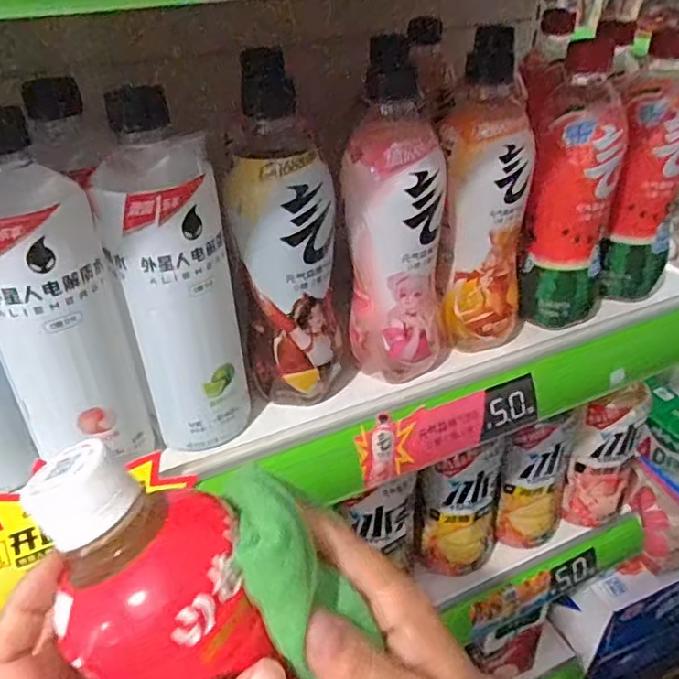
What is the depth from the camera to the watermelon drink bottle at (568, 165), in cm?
46.4
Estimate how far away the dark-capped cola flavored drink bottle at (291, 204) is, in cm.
38.4
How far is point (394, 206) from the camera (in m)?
0.376
